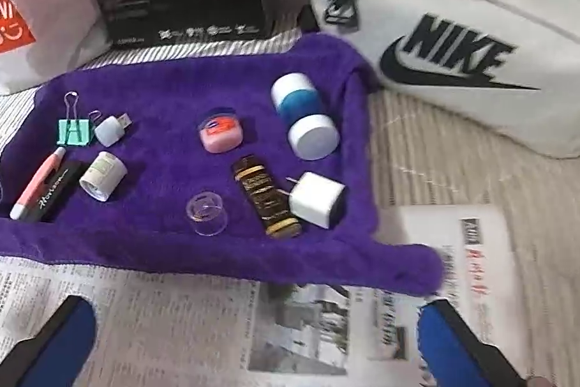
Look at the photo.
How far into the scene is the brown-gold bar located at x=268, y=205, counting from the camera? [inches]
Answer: 11.0 in.
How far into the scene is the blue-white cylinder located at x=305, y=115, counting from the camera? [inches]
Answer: 11.9 in.
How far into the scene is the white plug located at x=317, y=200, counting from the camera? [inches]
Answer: 10.2 in.
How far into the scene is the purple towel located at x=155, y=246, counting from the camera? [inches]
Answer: 9.7 in.
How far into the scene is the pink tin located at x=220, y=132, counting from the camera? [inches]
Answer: 12.7 in.
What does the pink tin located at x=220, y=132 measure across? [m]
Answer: 0.036 m.
